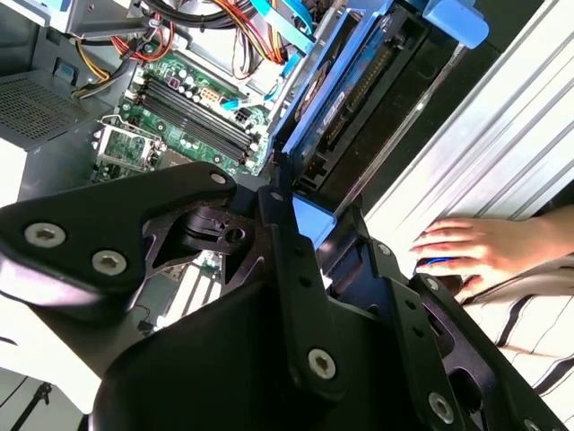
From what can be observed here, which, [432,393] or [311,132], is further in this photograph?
[311,132]

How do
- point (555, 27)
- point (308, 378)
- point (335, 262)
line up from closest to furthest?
point (308, 378), point (335, 262), point (555, 27)

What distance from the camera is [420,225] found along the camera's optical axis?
480mm

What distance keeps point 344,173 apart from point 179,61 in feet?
1.040

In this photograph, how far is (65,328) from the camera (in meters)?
0.062

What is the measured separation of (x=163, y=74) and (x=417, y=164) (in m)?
0.314

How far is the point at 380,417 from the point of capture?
6.7 centimetres

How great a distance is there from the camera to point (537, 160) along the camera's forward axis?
0.425 metres

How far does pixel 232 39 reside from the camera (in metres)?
0.374

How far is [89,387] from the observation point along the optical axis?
61 mm

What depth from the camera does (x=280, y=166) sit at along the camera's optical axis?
14.4cm

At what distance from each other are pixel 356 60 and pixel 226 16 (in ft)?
0.794

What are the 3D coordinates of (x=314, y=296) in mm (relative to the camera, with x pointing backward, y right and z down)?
(-80, 6, 19)

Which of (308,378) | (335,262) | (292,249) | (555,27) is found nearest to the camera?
(308,378)

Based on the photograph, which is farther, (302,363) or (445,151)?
(445,151)

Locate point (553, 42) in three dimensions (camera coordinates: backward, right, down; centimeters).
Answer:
(-36.4, 27.8, -17.7)

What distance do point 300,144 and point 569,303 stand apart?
51.5 cm

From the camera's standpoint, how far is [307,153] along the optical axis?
14.1 cm

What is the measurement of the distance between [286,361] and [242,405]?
0.010 metres

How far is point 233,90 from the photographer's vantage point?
393 millimetres

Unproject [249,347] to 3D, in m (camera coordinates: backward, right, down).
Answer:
(-0.069, -0.007, 0.026)

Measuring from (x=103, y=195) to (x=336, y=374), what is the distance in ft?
0.206

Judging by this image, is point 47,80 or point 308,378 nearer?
point 308,378
